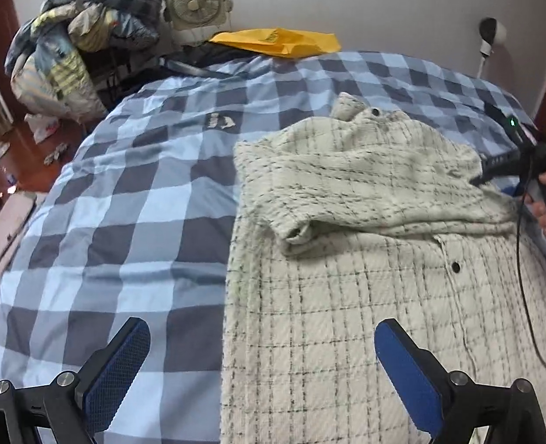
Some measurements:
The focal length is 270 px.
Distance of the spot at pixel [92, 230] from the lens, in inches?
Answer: approx. 14.0 inches
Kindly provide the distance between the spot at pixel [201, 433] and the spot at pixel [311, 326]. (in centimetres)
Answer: approx. 15.7 centimetres
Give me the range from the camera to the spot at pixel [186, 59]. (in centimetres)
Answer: approx. 72.1 centimetres
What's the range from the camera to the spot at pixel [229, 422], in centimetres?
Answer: approx. 19.3 centimetres
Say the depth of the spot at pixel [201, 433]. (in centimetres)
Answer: approx. 19.2 centimetres
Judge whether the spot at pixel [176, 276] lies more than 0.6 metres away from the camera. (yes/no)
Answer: no
